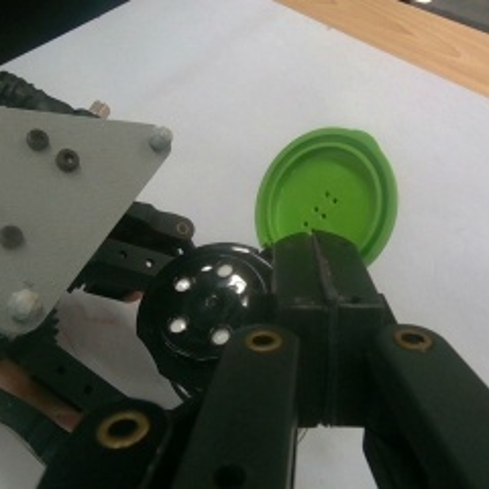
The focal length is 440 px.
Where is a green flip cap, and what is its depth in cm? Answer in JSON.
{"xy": [329, 192], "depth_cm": 10.4}
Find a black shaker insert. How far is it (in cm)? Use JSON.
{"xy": [208, 296], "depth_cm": 11.3}
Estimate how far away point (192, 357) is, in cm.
11.2
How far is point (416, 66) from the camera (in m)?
0.355
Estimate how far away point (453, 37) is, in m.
0.369
